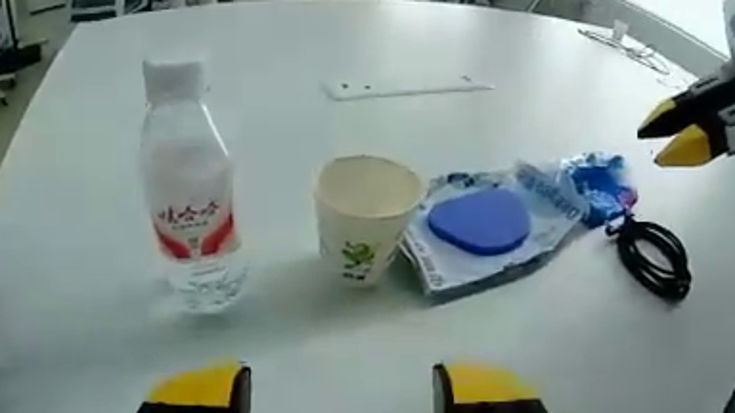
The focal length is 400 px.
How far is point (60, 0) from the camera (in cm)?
362.8
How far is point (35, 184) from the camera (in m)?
0.34
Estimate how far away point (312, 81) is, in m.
0.57
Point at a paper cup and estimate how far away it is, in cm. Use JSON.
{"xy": [366, 195], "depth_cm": 29.3}
